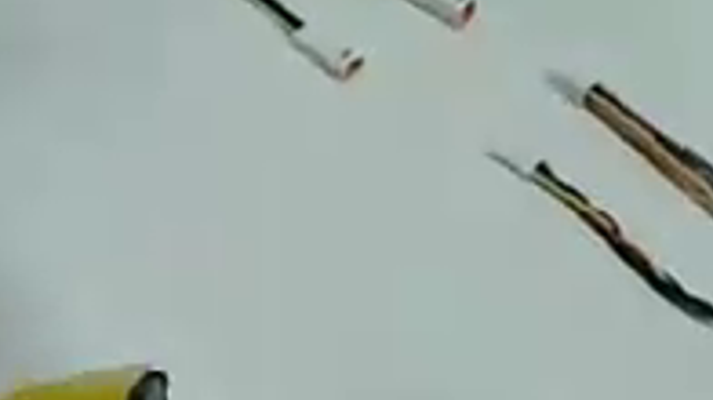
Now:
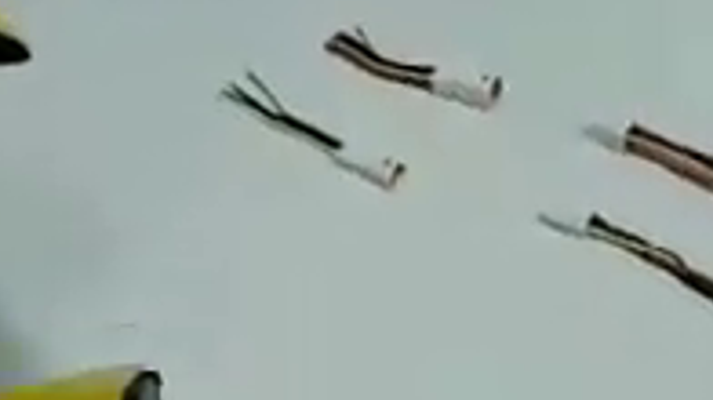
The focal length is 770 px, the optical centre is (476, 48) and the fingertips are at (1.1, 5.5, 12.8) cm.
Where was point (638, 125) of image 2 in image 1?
[600, 85]
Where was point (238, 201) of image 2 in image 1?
[183, 57]
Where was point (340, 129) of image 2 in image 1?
[302, 9]
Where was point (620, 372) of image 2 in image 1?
[543, 327]
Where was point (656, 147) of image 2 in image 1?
[614, 111]
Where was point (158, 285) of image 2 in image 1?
[84, 124]
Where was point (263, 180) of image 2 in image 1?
[213, 41]
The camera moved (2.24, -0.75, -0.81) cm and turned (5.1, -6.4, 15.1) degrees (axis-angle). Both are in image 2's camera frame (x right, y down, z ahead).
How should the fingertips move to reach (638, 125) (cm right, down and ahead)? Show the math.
In image 1: (600, 85)
Lens distortion: small
Corrected for the turn = (600, 85) rotated by (-5.1, 6.4, -15.1) degrees = (705, 109)
Disparity in x = 705 − 638 = 67 px
Pixels from centre = 705 − 476 = 229 px
Depth = (focal length × move right − pixels from centre × move ahead) ÷ disparity = (770 × 2.24 − 229 × (-0.81)) ÷ 67 = (1724.8 − (-185.49)) ÷ 67 = 1910.29 ÷ 67 = 28.5 cm
Right of the camera = (x − centre x) × depth ÷ focal length = (638 − 476) × 28.5 ÷ 770 = 6.0 cm
Down from the camera = (y − centre y) × depth ÷ focal length = (125 − 48) × 28.5 ÷ 770 = 2.9 cm
From the fingertips = (right, down, depth) − fingertips = (6.0, 2.9, 28.5) − (1.1, 5.5, 12.8) = (4.9, -2.6, 15.7) cm
If I closed now, would that point be between the fingertips? no
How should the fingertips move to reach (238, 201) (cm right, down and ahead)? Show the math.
In image 1: (183, 57)
Lens distortion: large, but it mostly cancels out here
Corrected for the turn = (183, 57) rotated by (-5.1, 6.4, -15.1) degrees = (296, 187)
Disparity in x = 296 − 238 = 58 px
Pixels from centre = 296 − 476 = -180 px
Depth = (focal length × move right − pixels from centre × move ahead) ÷ disparity = (770 × 2.24 − (-180) × (-0.81)) ÷ 58 = (1724.8 − 145.8) ÷ 58 = 1579 ÷ 58 = 27.2 cm
Right of the camera ≈ -8.8 cm
Down from the camera ≈ 5.7 cm
From the fingertips = (right, down, depth) − fingertips = (-8.8, 5.7, 27.2) − (1.1, 5.5, 12.8) = (-9.9, 0.2, 14.4) cm
If I closed now, would that point be between the fingertips? no
